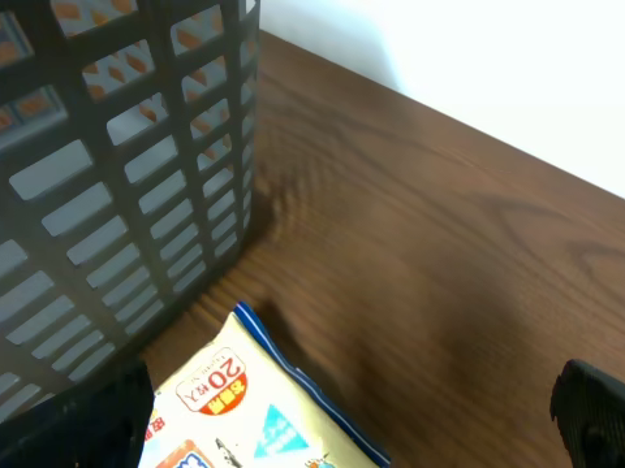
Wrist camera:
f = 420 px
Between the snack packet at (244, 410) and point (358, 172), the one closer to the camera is the snack packet at (244, 410).
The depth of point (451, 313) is 32.9 cm.
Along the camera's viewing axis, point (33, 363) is 20.6 cm out.
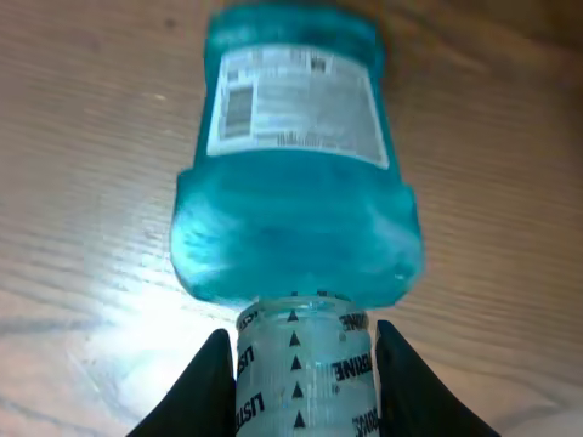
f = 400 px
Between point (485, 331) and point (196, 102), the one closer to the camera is point (196, 102).
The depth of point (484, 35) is 19.9 cm.
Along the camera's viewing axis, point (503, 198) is 21.6 cm out.
